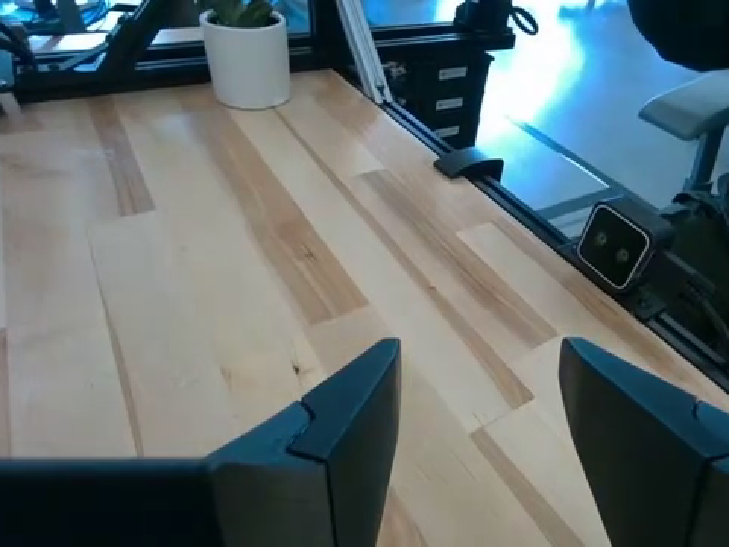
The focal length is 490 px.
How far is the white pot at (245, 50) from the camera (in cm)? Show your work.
True size ≈ 7.5 cm
Edges: (208, 61), (287, 56)
Size in pixels = √((287 − 208)² + (61 − 56)²) = 79 px
Depth = focal length × true size / size in pixels = 490 × 7.5 / 79 = 46.5 cm
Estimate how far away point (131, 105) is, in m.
0.478
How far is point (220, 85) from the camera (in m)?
0.485
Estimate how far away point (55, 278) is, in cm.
29.5
